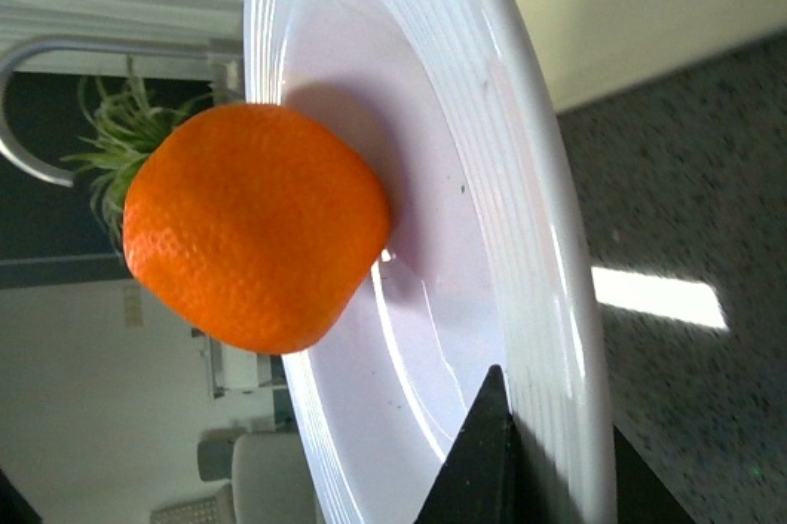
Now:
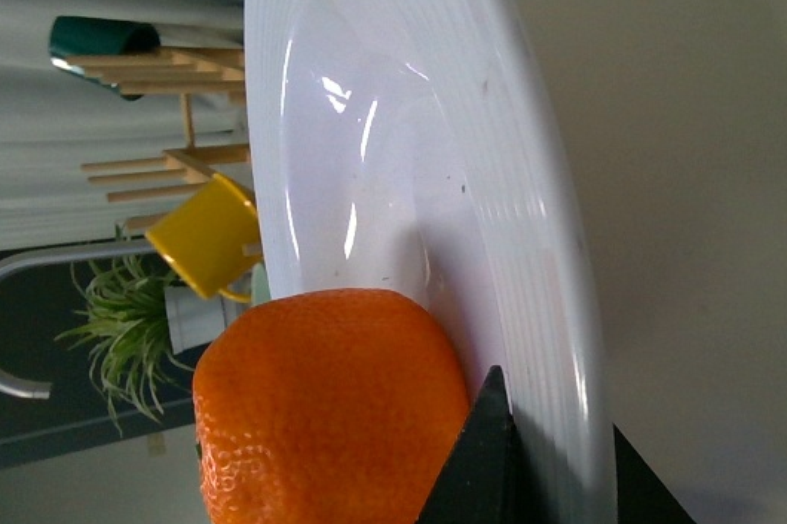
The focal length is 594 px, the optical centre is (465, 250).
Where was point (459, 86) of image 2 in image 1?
moved
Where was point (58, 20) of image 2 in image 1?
out of view
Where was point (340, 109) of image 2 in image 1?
out of view
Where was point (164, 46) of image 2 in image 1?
out of view
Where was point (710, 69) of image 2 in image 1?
out of view
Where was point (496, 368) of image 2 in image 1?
on the gripper
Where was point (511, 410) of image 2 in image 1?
on the gripper
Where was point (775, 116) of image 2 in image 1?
out of view
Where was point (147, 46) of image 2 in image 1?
out of view
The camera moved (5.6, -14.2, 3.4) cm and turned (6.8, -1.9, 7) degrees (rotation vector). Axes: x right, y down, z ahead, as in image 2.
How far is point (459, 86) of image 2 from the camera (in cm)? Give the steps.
Same point in image 1: it moved, so can't triangulate
Depth ≈ 7.6 cm
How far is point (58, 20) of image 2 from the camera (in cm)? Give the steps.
Same point in image 1: out of view, so can't triangulate
Depth ≈ 48.4 cm
